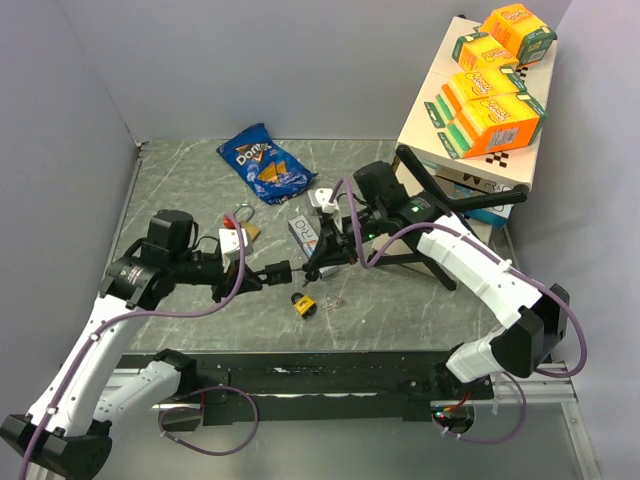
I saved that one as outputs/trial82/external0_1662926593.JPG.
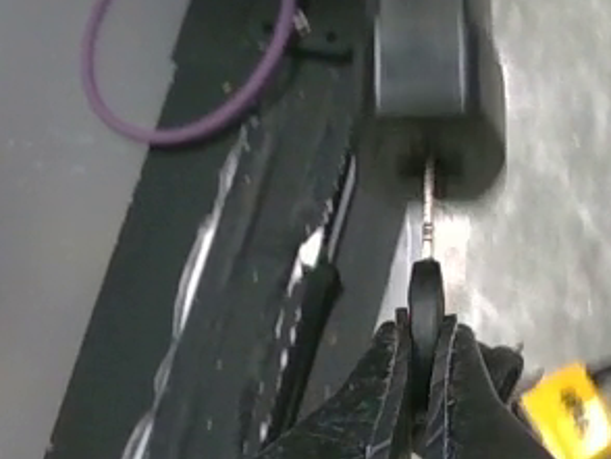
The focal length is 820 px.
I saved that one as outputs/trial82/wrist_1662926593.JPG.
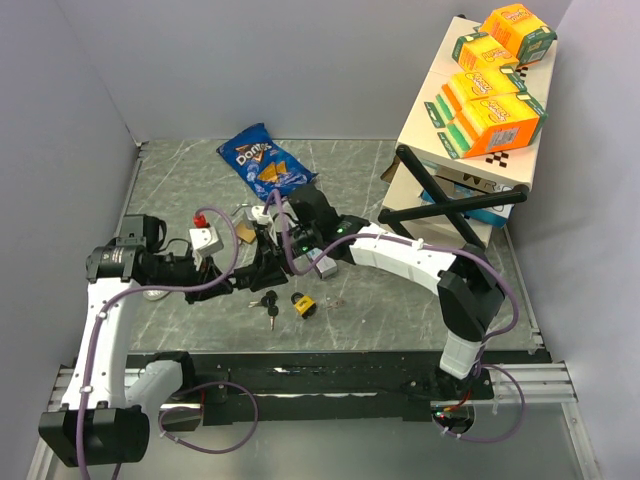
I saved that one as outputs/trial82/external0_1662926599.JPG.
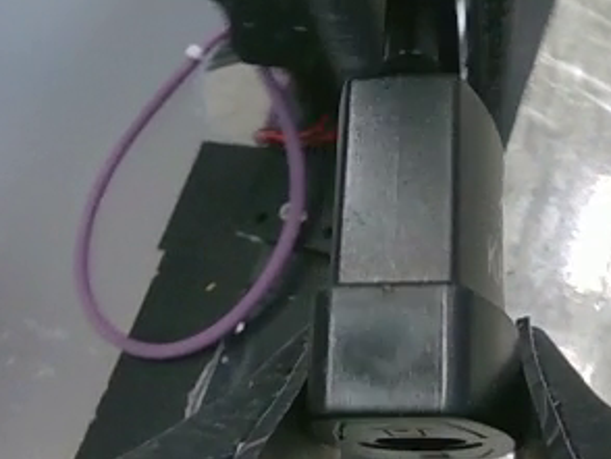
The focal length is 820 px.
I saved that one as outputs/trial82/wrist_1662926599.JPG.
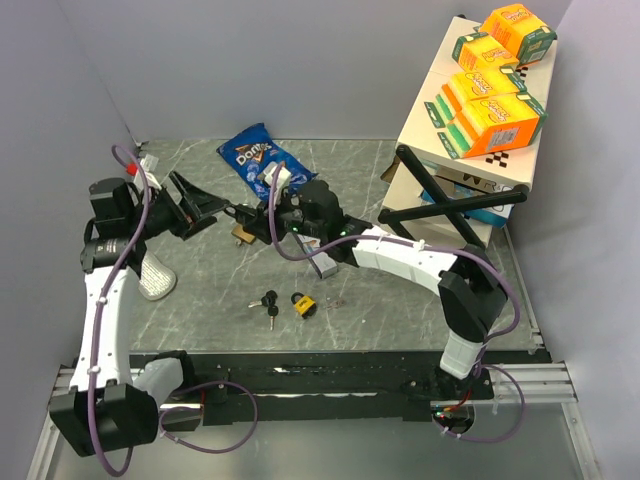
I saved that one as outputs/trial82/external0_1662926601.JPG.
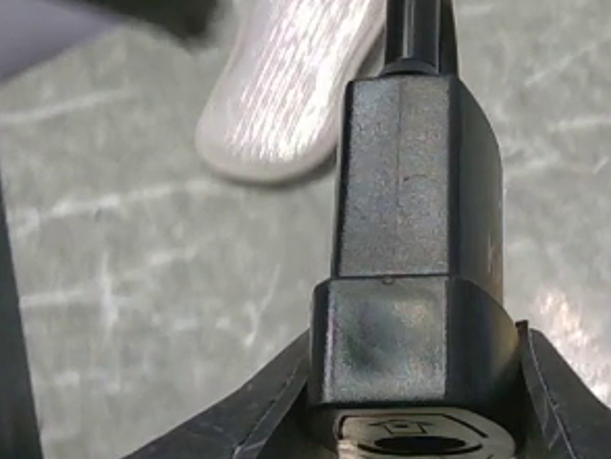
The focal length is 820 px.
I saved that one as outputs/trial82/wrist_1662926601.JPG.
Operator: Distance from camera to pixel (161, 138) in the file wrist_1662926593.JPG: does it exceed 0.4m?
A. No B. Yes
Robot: B.
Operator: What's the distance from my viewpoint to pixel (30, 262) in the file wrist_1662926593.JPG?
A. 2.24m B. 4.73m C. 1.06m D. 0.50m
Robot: D.
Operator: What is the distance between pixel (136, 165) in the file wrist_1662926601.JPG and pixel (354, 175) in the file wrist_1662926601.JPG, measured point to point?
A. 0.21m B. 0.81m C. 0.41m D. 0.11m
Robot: C.
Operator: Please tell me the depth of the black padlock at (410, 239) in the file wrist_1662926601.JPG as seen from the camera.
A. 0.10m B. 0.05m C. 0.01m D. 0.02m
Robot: A.
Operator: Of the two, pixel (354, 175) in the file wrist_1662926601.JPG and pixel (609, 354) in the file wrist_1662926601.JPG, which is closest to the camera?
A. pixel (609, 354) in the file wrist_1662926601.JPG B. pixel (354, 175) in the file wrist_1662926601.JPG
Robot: B.
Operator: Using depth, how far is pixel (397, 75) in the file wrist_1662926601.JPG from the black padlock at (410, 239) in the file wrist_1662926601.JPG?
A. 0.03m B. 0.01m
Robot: A.
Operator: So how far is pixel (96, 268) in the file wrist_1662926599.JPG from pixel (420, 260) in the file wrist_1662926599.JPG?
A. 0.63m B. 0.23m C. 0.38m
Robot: C.
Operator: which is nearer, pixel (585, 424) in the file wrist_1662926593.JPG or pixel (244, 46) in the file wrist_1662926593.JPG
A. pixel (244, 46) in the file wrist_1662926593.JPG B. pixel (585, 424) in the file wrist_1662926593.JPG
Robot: B.
